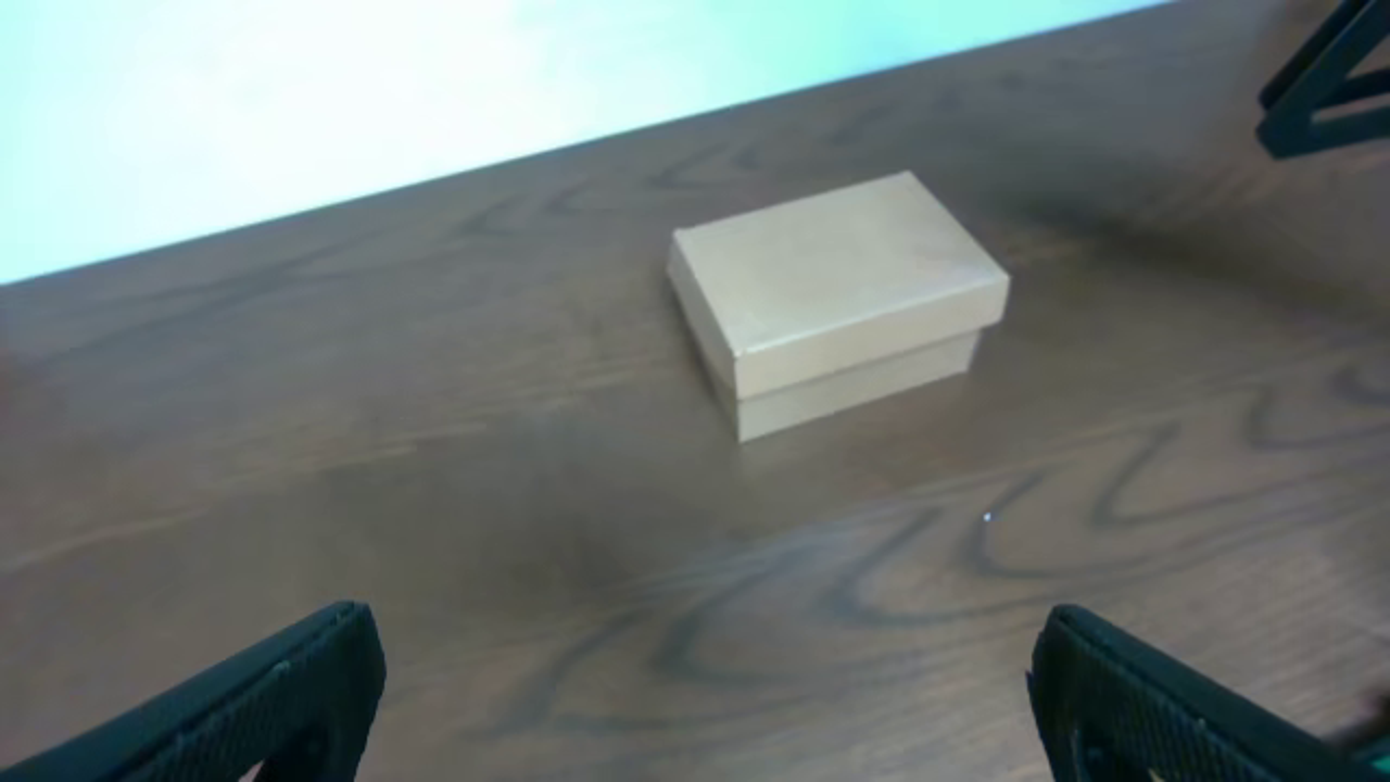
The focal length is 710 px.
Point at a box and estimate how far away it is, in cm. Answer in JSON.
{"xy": [841, 292], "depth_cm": 47.1}
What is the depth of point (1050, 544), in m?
0.467
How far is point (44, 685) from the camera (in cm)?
45.7
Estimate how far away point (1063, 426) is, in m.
0.520
